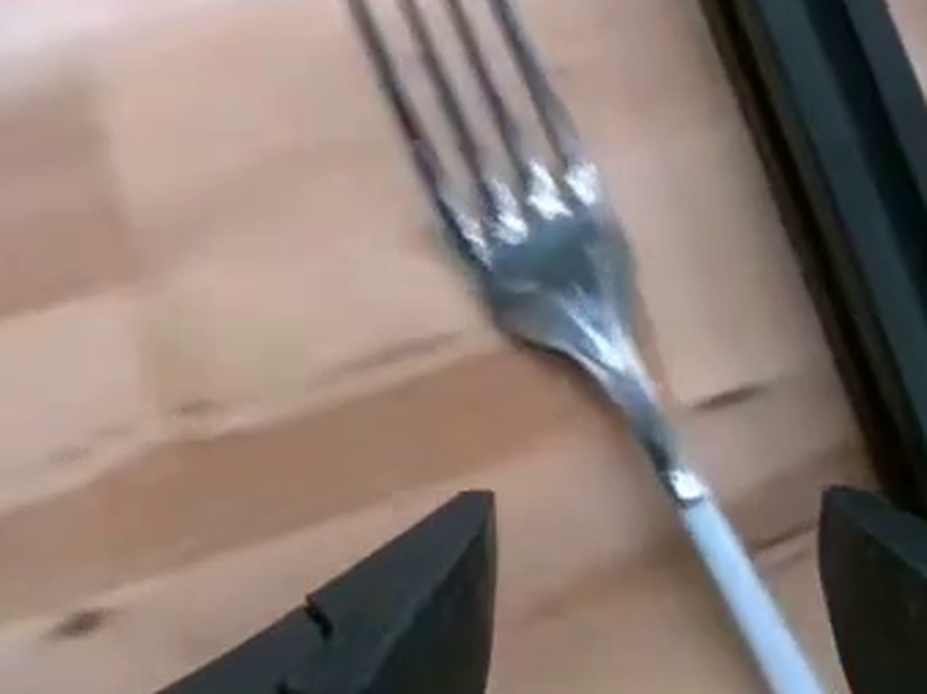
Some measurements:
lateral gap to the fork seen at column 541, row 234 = Left: 1.7 cm.
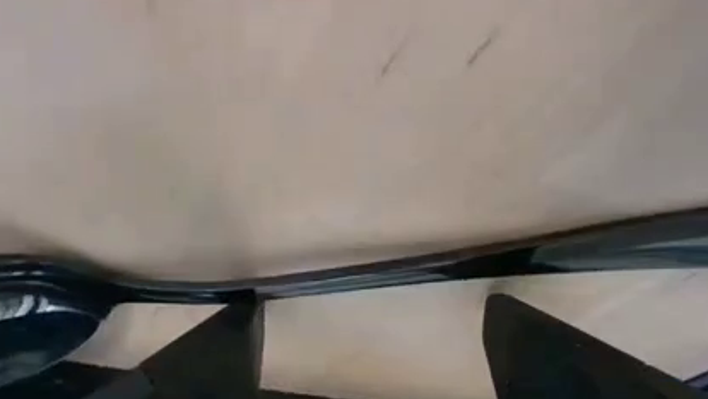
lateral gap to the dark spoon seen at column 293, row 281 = Left: 1.6 cm.
